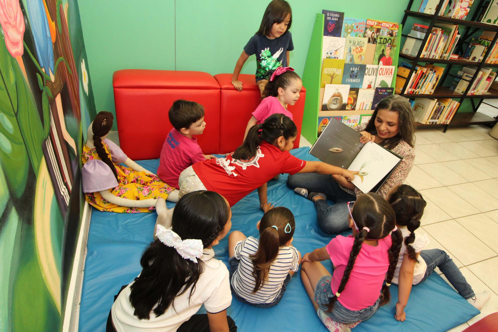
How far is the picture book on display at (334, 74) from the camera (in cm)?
310.2
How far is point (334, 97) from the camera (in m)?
3.195
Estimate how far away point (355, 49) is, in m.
3.154
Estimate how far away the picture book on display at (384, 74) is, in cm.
339.8
